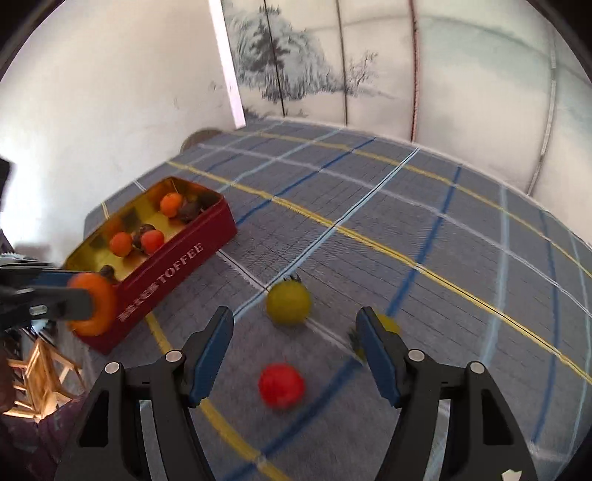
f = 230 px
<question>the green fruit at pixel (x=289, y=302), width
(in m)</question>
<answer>About 0.037 metres across.</answer>
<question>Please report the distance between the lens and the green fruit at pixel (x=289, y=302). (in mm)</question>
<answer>Its depth is about 163 millimetres.</answer>
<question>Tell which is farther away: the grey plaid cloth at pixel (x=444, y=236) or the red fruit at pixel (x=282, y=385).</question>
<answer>I think the grey plaid cloth.</answer>
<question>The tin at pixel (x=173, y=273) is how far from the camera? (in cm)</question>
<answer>That's 21.4 centimetres.</answer>
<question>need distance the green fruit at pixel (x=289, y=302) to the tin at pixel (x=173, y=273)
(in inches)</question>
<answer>Somewhere around 5.3 inches.</answer>
